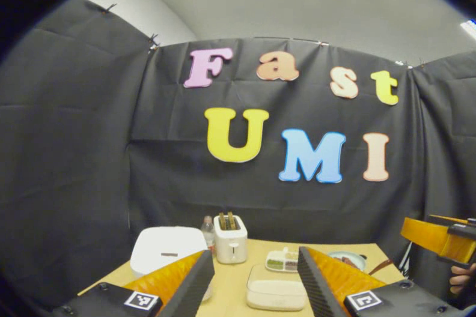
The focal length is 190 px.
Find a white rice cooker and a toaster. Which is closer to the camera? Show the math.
White rice cooker: at (165, 247), depth ≈ 54.1 cm
Toaster: at (229, 241), depth ≈ 73.4 cm
Depths: 54.1 < 73.4
Closer to the camera: white rice cooker
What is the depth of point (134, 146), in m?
1.089
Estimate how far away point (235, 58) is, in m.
1.050
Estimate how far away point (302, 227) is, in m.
1.061
